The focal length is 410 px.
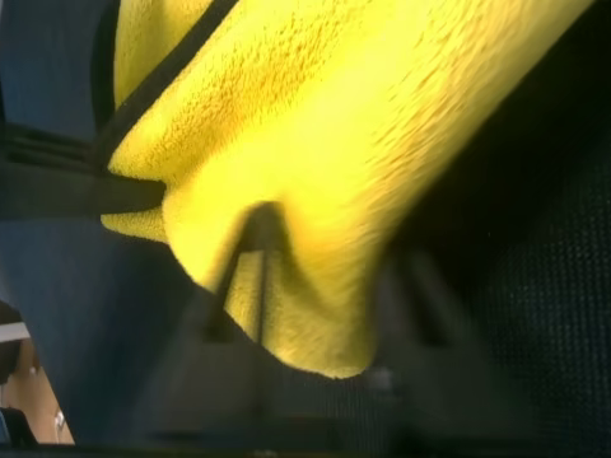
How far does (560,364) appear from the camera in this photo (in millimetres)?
110

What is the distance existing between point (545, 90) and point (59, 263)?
33.8cm

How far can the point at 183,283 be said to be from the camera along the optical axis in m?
0.219

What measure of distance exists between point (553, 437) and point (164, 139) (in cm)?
14.8

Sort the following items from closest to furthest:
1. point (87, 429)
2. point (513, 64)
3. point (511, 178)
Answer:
point (513, 64) < point (511, 178) < point (87, 429)

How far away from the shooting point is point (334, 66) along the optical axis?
0.113 meters

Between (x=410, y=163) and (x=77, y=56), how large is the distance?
30.3 centimetres

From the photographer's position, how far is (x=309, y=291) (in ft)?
0.407

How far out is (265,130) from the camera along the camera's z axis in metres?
0.130

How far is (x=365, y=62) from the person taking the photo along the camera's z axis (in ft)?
0.343

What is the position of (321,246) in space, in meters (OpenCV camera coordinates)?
(0.004, 0.005, 0.118)

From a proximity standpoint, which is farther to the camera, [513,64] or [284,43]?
[284,43]

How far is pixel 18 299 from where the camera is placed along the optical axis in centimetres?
37.4

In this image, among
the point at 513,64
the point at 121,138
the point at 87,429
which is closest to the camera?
the point at 513,64

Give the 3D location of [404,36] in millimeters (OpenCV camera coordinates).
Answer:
(23, -45, 97)

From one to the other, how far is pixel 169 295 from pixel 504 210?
0.175 metres

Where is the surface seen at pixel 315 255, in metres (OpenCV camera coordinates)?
(0.003, 0.008, 0.120)

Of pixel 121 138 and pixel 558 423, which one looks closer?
pixel 558 423

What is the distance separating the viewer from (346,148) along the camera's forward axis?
0.109 meters

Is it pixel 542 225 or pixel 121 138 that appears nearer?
pixel 542 225

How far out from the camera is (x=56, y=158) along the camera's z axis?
14.9 cm

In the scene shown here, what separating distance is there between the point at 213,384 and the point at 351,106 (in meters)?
0.074

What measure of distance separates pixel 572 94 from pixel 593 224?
3.4cm
